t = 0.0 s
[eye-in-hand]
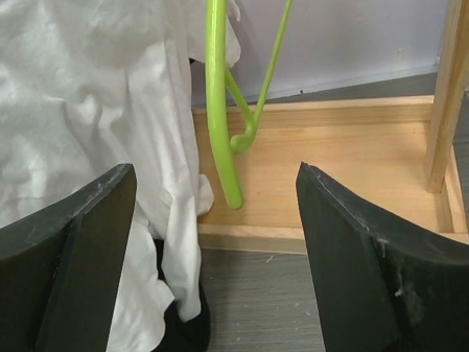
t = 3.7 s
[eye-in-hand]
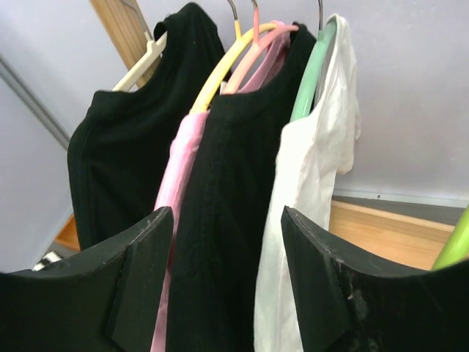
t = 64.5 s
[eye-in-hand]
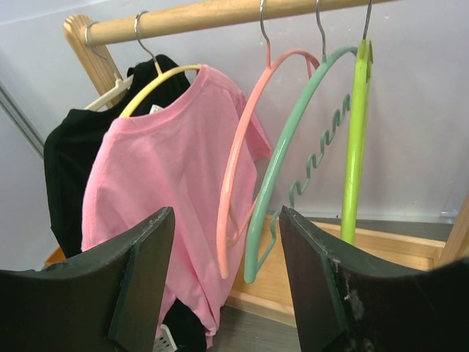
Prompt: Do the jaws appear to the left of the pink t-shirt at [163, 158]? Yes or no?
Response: No

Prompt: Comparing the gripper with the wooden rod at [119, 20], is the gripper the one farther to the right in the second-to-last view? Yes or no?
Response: Yes

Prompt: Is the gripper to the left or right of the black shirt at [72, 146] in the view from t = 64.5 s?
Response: right

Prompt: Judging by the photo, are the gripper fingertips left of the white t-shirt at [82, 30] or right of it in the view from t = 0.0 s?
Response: right

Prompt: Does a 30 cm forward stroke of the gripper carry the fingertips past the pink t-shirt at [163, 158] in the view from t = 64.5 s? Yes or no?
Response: Yes

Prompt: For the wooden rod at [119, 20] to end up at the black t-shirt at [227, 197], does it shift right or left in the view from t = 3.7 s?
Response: right

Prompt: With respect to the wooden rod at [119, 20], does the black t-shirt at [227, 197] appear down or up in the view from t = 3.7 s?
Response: down

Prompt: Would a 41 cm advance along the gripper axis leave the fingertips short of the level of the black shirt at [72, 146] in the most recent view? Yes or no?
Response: No

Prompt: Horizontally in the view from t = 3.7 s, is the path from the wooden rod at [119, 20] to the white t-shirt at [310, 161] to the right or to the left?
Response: right

